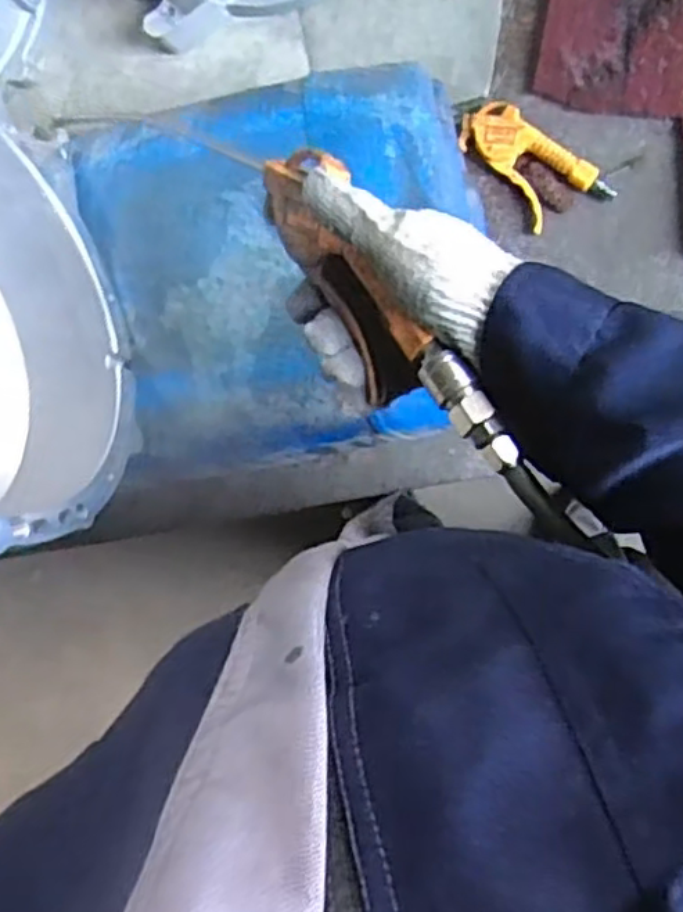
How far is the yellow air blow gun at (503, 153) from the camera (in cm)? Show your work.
Edge pixels: (462, 115), (615, 195)
Actual size: about 17.1 cm
Size in pixels = sqrt((615 - 462)^2 + (195 - 115)^2) = 173 px
Focal length: about 850 px
Depth = focal length * actual size / size in pixels = 850 * 17.1 / 173 = 84.0 cm
